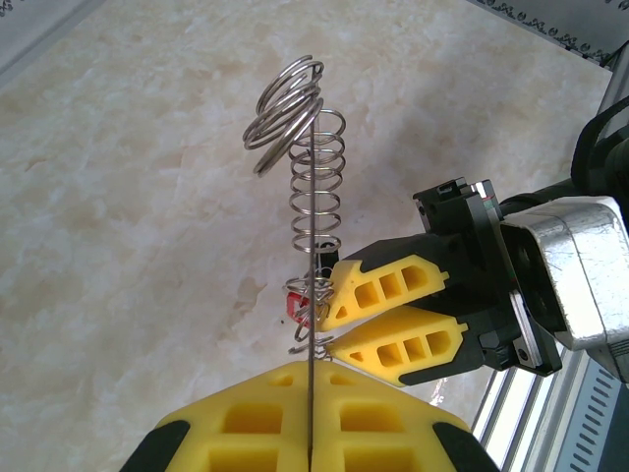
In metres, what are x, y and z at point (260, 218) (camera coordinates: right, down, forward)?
(-0.057, -0.025, 0.467)

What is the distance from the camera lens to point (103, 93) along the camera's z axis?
510 mm

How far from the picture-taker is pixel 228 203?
0.471m

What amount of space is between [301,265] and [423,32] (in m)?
0.419

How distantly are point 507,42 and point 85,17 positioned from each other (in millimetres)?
636

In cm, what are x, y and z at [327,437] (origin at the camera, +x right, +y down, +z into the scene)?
(0.3, 3.1, 6.0)

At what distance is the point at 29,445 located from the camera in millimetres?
369

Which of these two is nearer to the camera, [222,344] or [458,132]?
[222,344]

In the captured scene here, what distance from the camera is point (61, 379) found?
39.0 centimetres

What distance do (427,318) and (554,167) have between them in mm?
463

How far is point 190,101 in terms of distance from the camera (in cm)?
51.6

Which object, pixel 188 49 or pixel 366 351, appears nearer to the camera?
pixel 366 351

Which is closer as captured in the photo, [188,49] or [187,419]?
[187,419]

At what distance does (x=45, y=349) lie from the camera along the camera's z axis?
398 mm

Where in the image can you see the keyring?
[311,197]

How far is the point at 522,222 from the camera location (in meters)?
0.137

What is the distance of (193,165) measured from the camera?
484 millimetres

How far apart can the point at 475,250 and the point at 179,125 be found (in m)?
0.434
